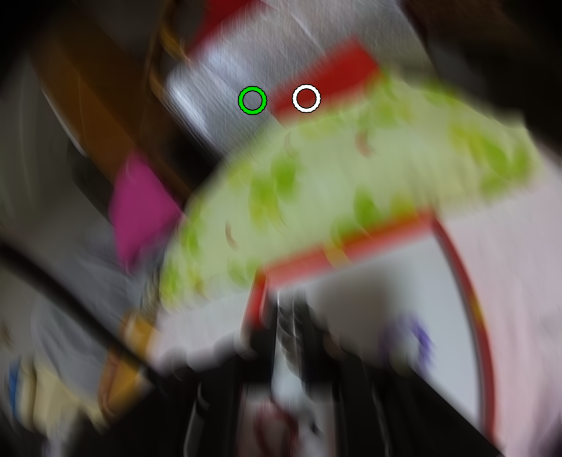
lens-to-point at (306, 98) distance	57.8 cm
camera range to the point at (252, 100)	68.0 cm
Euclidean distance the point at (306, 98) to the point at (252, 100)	23.4 cm
